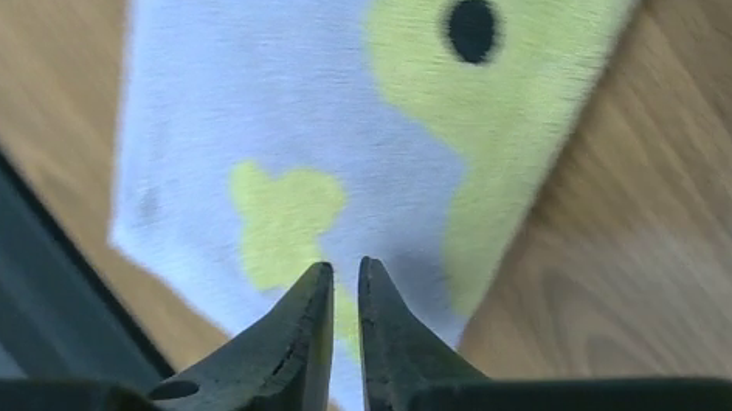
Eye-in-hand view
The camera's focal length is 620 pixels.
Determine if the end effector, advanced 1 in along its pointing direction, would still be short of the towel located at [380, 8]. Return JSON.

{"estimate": true}

